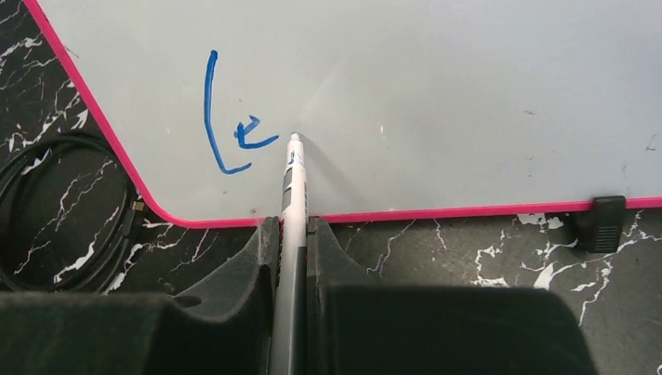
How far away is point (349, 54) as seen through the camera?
172 millimetres

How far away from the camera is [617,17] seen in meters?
0.15

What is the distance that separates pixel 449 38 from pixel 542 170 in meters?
0.08

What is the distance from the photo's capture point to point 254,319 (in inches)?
2.46

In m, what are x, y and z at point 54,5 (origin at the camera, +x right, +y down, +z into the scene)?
(-0.123, -0.081, 0.171)

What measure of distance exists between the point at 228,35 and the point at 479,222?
0.17 m

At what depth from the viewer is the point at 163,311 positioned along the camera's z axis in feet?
0.11

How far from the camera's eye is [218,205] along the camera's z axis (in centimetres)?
23.7

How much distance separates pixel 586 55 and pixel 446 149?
0.218 feet

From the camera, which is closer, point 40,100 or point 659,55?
point 659,55

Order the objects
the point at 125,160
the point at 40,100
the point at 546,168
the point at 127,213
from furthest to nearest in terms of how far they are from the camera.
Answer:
the point at 40,100 → the point at 127,213 → the point at 125,160 → the point at 546,168

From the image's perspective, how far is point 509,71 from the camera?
16.8 cm

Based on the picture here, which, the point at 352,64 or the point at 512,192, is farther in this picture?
the point at 512,192

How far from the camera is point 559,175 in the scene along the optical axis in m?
0.20

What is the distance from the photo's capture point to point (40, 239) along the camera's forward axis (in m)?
0.30

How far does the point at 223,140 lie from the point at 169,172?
43mm

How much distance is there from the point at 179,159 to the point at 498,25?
0.551 ft

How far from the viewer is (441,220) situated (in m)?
0.24

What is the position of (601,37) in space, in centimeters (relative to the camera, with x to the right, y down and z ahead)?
(10.3, -5.7, 15.5)

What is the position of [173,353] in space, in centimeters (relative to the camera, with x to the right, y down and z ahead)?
(-1.4, 1.5, 3.5)

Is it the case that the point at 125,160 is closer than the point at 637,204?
No

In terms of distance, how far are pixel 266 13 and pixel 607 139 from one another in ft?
0.52

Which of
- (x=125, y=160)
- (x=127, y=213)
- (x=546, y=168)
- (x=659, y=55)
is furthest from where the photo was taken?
(x=127, y=213)
